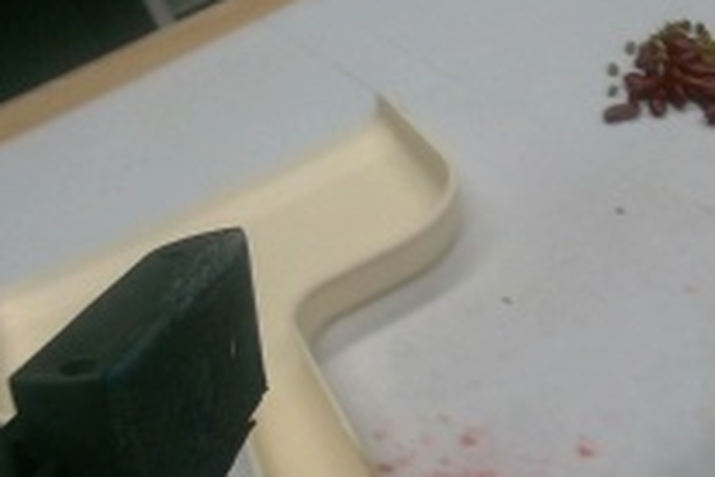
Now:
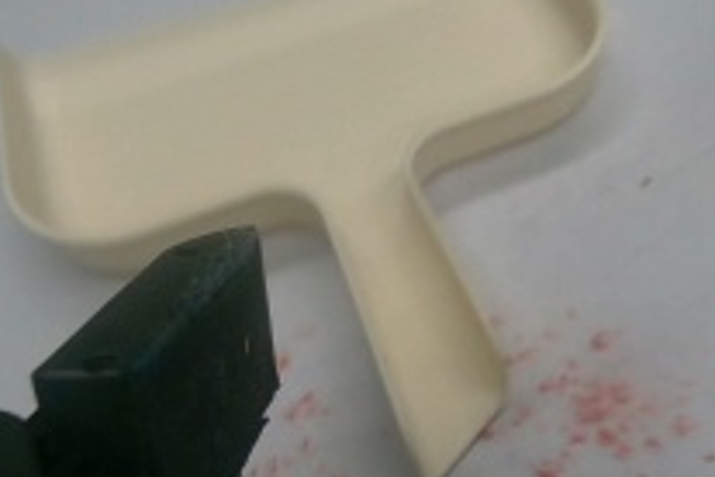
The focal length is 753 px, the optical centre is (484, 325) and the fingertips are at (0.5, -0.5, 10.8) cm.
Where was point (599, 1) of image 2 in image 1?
[448, 158]
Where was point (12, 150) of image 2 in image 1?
out of view
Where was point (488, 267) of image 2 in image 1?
[372, 392]
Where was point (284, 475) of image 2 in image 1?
out of view
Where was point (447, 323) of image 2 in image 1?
[330, 444]
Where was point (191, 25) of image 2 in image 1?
[129, 235]
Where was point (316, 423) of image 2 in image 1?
out of view
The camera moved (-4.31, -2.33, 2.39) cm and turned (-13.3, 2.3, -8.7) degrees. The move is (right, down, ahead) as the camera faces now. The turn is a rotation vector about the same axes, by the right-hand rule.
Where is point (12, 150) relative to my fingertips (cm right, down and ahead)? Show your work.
Same point in image 1: out of view, so can't triangulate
Estimated depth ≈ 22.9 cm
Right of the camera ≈ -14.5 cm
Down from the camera ≈ -5.4 cm
From the fingertips = (right, down, depth) − fingertips = (-14.5, -5.4, 22.9) − (0.5, -0.5, 10.8) = (-15.0, -4.9, 12.1) cm
Would closing now pinch that exact spot? no
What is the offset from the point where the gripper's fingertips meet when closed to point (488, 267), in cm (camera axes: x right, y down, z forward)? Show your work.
Same point in image 1: (372, 392)
Lens distortion: small
With the camera's turn undone = (372, 392) rotated by (13.3, -2.3, 8.7) degrees = (344, 196)
Disparity in x = 344 − 488 = -144 px
Pixels from centre = 344 − 484 = -140 px
Depth = (focal length × move right − pixels from centre × move ahead) ÷ disparity = (753 × (-4.31) − (-140) × 2.39) ÷ (-144) = (-3245.43 − (-334.6)) ÷ (-144) = -2910.83 ÷ (-144) = 20.2 cm
Right of the camera = (x − centre x) × depth ÷ focal length = (488 − 484) × 20.2 ÷ 753 = 0.1 cm
Down from the camera = (y − centre y) × depth ÷ focal length = (267 − 325) × 20.2 ÷ 753 = -1.6 cm
From the fingertips = (right, down, depth) − fingertips = (0.1, -1.6, 20.2) − (0.5, -0.5, 10.8) = (-0.4, -1.1, 9.4) cm
Would closing now pinch that exact spot? no
